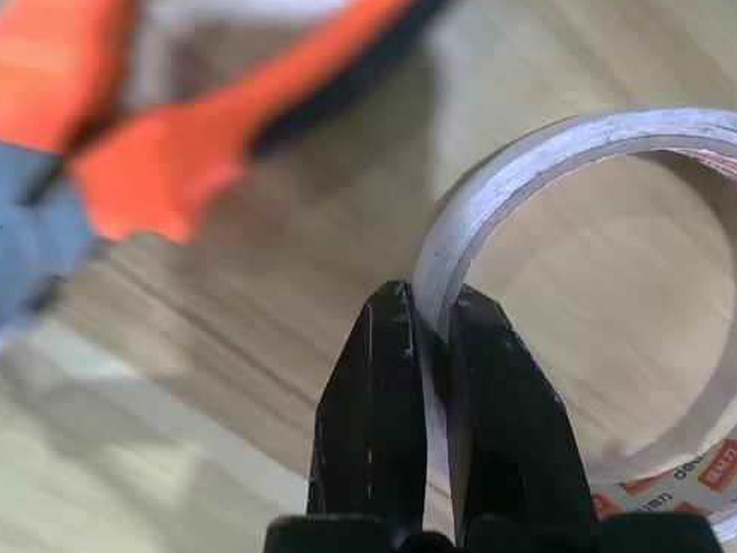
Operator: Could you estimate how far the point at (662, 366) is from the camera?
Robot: approx. 12.5 centimetres
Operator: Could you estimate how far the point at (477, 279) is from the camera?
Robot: approx. 11.7 centimetres
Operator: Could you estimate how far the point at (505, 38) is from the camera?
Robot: approx. 10.4 centimetres
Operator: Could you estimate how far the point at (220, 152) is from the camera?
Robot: approx. 9.7 centimetres
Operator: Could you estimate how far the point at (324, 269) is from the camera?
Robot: approx. 11.1 centimetres
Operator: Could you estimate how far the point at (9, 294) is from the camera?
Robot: approx. 9.8 centimetres
